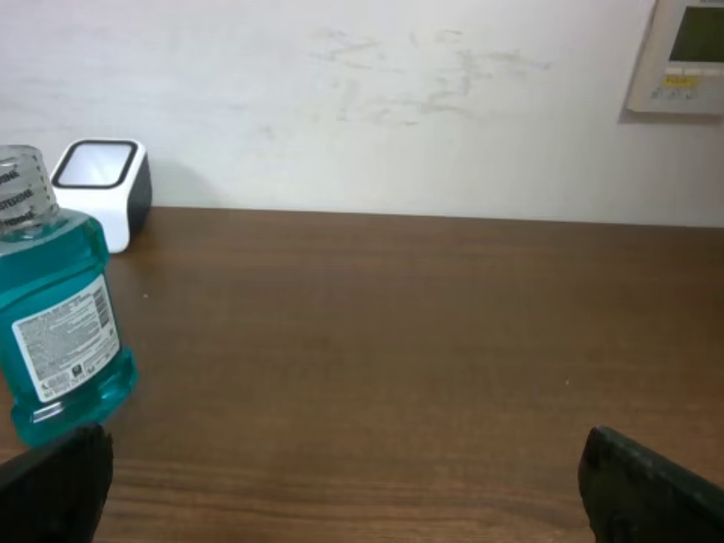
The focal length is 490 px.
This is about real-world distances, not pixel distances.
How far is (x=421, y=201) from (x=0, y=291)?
491 millimetres

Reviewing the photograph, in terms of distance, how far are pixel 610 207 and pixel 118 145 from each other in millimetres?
615

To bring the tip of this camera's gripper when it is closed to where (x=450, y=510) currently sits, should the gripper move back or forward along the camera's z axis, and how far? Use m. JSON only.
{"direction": "forward", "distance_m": 0.180}

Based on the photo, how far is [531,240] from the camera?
0.597m

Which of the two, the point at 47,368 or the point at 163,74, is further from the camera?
the point at 163,74

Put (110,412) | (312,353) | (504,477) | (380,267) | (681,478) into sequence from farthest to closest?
(380,267)
(312,353)
(110,412)
(504,477)
(681,478)

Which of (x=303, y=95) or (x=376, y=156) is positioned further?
(x=376, y=156)

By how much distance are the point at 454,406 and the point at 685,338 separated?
0.238 metres

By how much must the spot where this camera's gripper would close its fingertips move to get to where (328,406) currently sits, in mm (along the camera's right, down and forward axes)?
(-20, 59, 243)

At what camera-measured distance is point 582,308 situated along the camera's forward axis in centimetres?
46.9

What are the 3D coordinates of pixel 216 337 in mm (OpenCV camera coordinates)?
(-119, 54, 397)

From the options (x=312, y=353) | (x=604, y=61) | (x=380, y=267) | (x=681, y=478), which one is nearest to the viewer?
(x=681, y=478)

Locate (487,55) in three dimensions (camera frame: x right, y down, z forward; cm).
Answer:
(14.1, -24.3, 55.2)

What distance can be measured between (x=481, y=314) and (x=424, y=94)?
276mm

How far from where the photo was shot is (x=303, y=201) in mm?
634

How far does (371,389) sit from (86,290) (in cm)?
19.8

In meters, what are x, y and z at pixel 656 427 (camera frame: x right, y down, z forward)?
(0.202, 0.107, 0.340)

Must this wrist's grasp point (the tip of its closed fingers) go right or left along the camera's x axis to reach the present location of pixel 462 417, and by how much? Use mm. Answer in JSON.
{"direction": "right", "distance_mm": 72}

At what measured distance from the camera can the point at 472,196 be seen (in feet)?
2.101

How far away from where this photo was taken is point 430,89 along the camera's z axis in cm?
56.8

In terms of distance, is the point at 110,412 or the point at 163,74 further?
the point at 163,74

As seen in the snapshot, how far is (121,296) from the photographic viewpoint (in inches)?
17.39

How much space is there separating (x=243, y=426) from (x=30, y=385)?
125 mm

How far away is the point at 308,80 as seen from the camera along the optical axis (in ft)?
1.831

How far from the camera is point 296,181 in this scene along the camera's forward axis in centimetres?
62.0

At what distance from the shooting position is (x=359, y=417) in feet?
1.087

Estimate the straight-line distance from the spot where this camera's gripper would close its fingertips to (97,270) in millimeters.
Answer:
236
